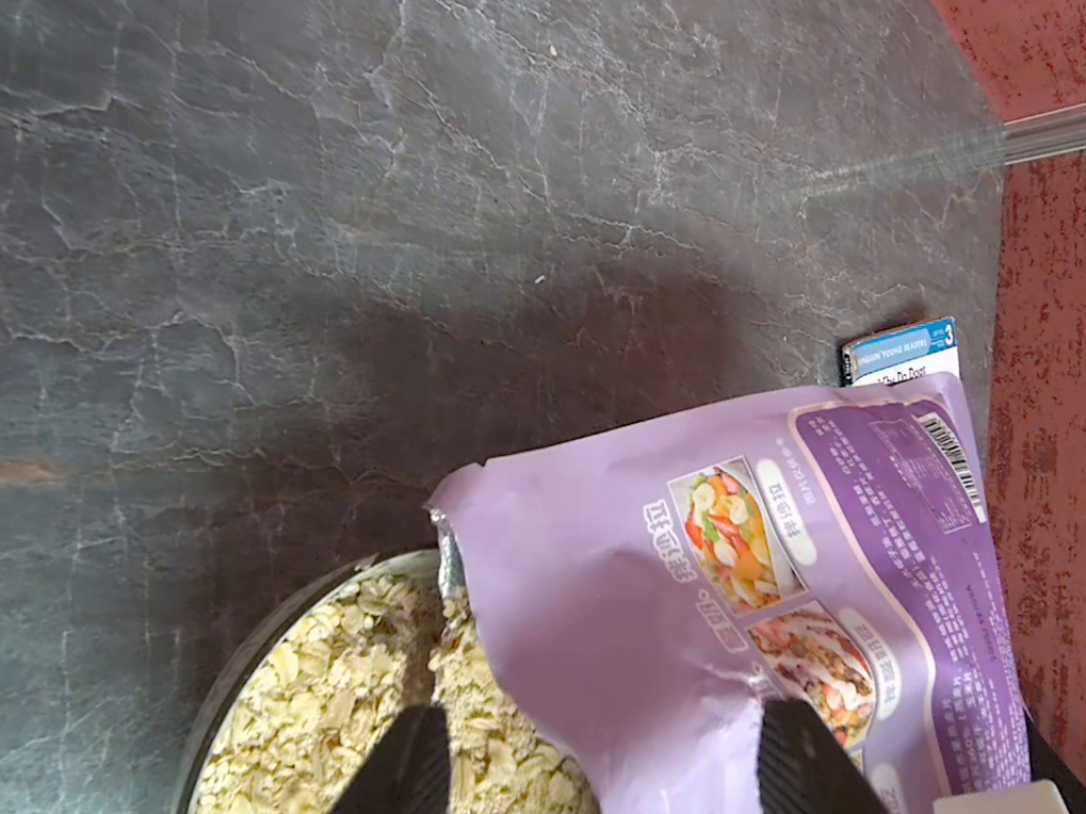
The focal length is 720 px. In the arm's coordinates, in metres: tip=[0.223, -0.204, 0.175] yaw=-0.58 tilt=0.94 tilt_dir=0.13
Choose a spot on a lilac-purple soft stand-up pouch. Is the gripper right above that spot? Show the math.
Lilac-purple soft stand-up pouch: pixel (715, 558)
Where the gripper would land: (194, 553)
Offset right in the picture ~ 0.101 m
Offset up in the picture ~ -0.001 m
Picture right, in the arm's axes = (cos(yaw), sin(yaw)) = (cos(-0.58), sin(-0.58)) = (0.836, -0.548)
Picture up, in the arm's axes = (-sin(yaw), cos(yaw)) = (0.548, 0.836)
Move = offset right * picture right + offset up * picture up = 0.101 * (0.836, -0.548) + (-0.001) * (0.548, 0.836) = (0.084, -0.056) m
Target = tip + move = (0.223, -0.204) + (0.084, -0.056) = (0.307, -0.260) m
Distance to move = sqrt(0.084**2 + (-0.056)**2) = 0.101 m
Lined up (within 0.02 m)? 0.101 >= 0.02, so no
